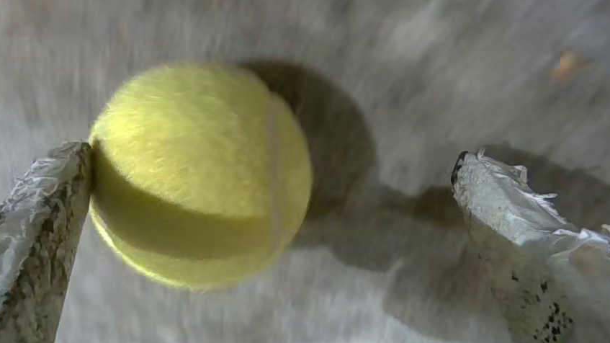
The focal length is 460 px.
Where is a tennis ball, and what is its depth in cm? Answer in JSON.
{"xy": [201, 175], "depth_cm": 11.5}
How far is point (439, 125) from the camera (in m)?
0.14
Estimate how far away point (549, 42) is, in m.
0.12
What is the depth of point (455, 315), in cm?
15.5
